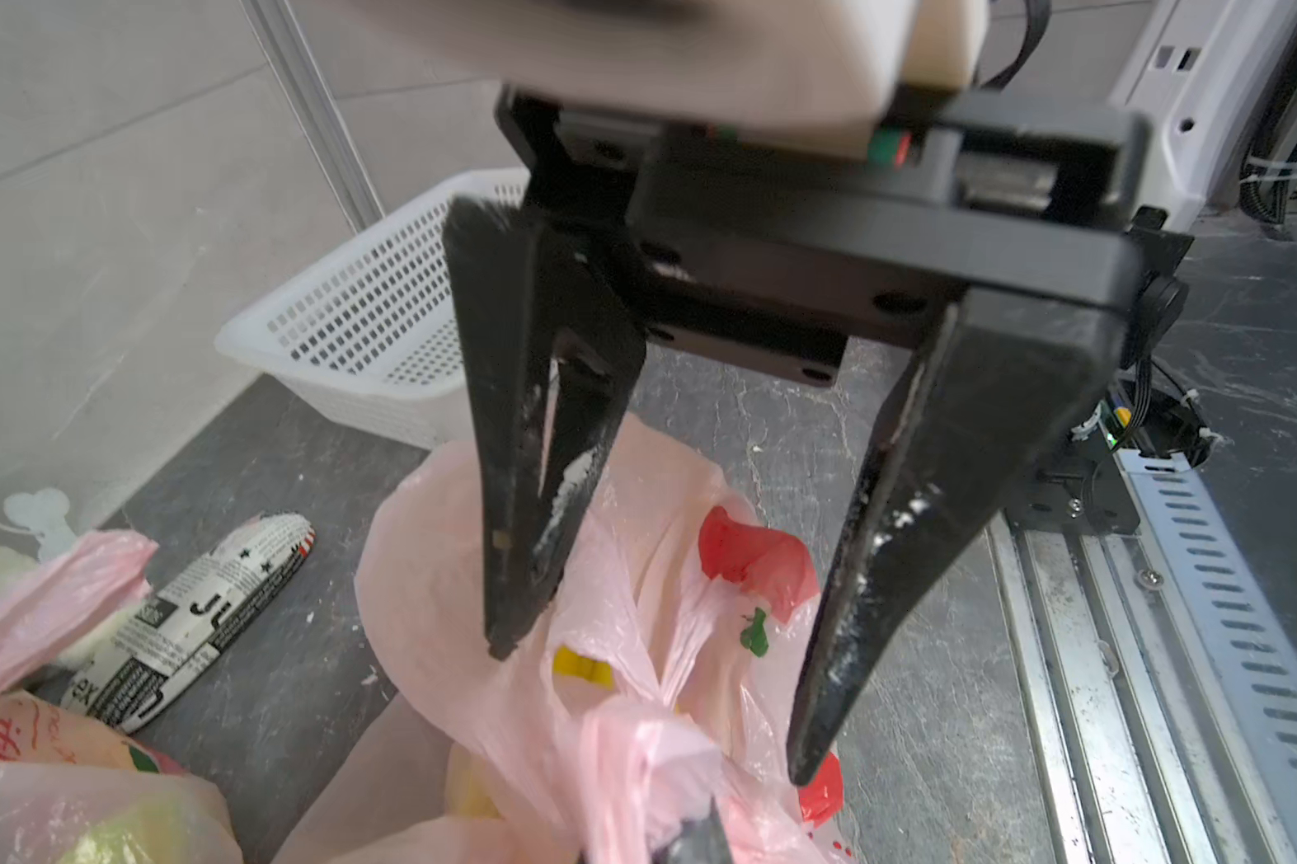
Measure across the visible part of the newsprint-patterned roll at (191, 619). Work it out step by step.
True size: about 5.8 cm
Edge pixels: (160, 588), (223, 651)
Size in pixels = sqrt((223 - 160)^2 + (651 - 588)^2) = 89 px
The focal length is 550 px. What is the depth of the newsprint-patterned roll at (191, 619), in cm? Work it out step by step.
Depth = focal length * true size / size in pixels = 550 * 5.8 / 89 = 35.8 cm
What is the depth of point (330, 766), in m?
0.314
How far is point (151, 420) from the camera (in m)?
0.545
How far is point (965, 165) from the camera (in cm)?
8.0
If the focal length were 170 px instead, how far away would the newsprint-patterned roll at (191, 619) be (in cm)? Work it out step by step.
Depth = focal length * true size / size in pixels = 170 * 5.8 / 89 = 11.1 cm
